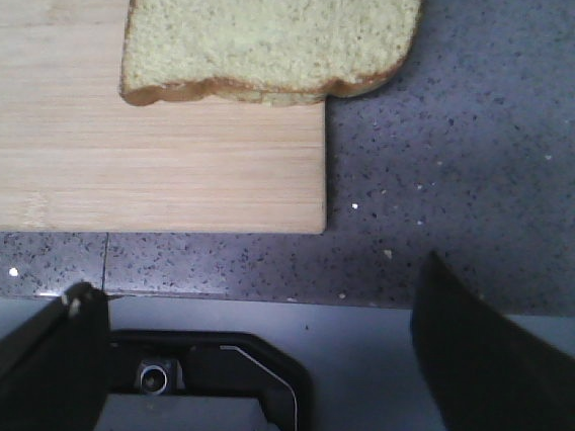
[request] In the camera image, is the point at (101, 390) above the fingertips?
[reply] no
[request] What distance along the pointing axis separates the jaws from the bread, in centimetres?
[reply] 15.0 cm
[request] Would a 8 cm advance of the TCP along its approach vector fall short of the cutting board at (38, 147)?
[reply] yes
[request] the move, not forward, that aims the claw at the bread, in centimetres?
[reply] right 1.0 cm; up 5.6 cm
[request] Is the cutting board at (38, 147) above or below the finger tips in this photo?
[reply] above
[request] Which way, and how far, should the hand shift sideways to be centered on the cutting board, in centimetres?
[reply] left 11.1 cm
